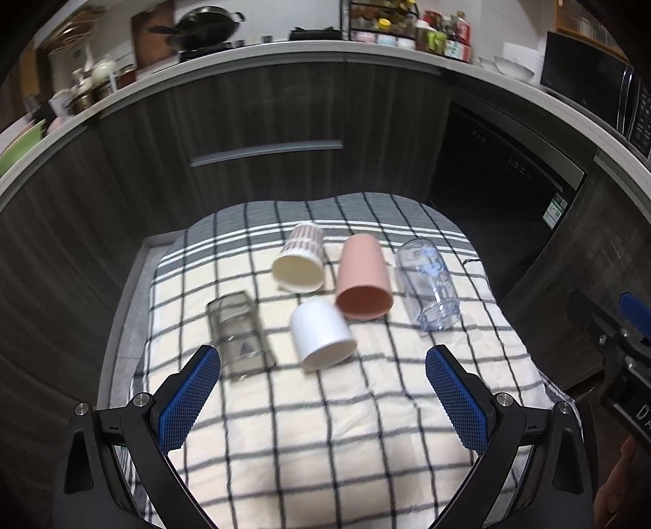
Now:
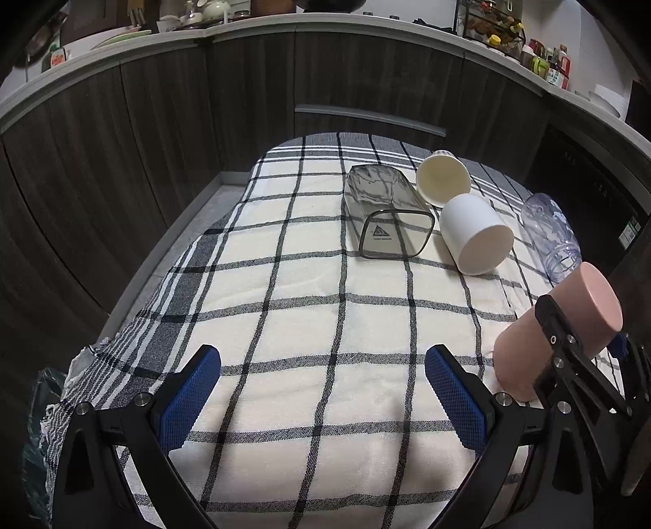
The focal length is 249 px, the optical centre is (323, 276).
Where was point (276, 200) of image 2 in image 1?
[170, 334]
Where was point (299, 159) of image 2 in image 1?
[182, 271]
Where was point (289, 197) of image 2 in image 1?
[178, 328]
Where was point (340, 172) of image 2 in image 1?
[214, 280]
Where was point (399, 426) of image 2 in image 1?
[275, 492]
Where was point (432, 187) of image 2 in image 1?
[290, 278]
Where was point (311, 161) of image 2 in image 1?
[191, 272]
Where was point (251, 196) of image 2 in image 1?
[153, 332]
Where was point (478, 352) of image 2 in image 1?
[329, 436]
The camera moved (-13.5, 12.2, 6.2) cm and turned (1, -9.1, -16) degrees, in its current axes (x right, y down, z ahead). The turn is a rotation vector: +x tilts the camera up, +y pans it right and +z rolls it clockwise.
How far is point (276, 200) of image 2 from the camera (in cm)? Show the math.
In image 1: (170, 334)
Lens distortion: too large to triangulate
Depth ~ 28.1 cm
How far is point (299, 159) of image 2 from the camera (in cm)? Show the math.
In image 1: (182, 271)
Lens distortion: too large to triangulate
Depth ~ 35.7 cm
